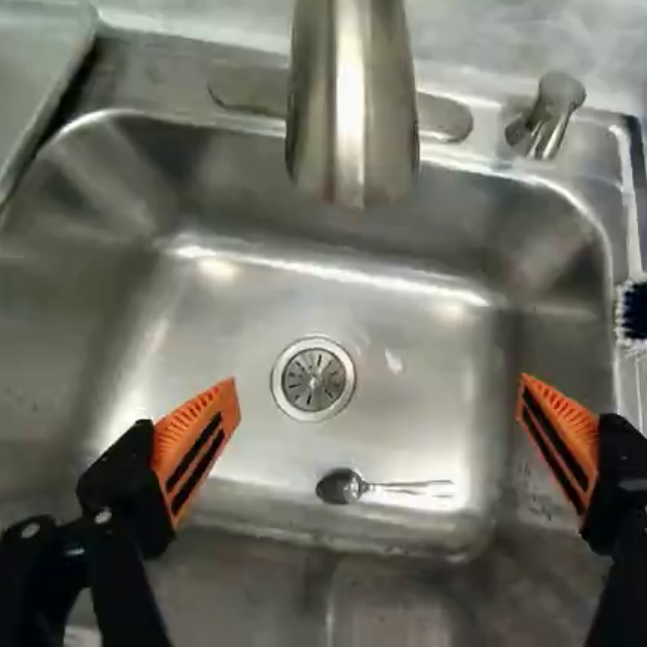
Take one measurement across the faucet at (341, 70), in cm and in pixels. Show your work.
Physical span: about 4.4 cm
Edges: (290, 70), (412, 70)
Apparent span = 412 - 290 = 122 px
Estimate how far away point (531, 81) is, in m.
0.38
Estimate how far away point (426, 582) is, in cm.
37.5
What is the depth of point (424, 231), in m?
0.45
